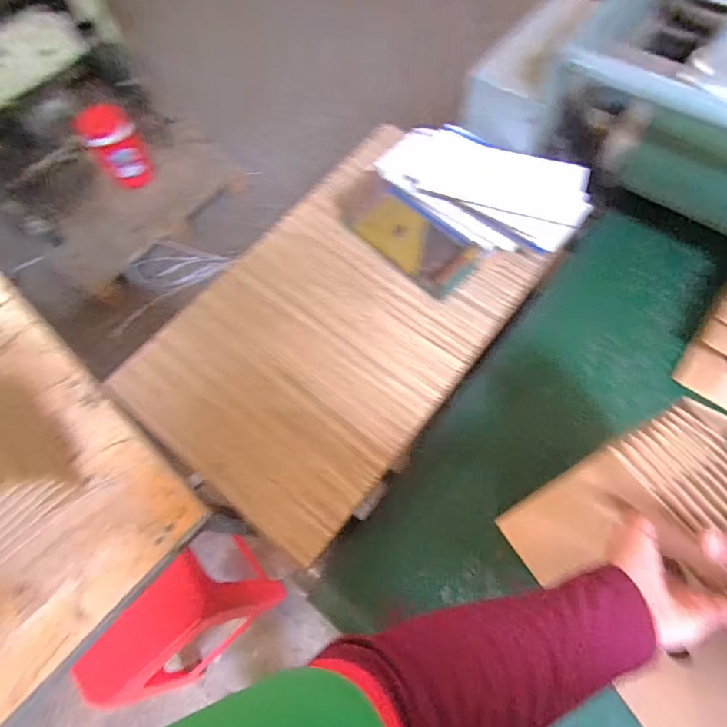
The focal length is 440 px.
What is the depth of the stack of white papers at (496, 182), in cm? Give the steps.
Endpoints: (378, 160), (582, 222)
Actual span ≈ 35.9 cm
Apparent span = sqrt((582 - 378)^2 + (222 - 160)^2) = 213 px
Distance = focal length * actual span / apparent span = 440 * 35.9 / 213 = 74.2 cm
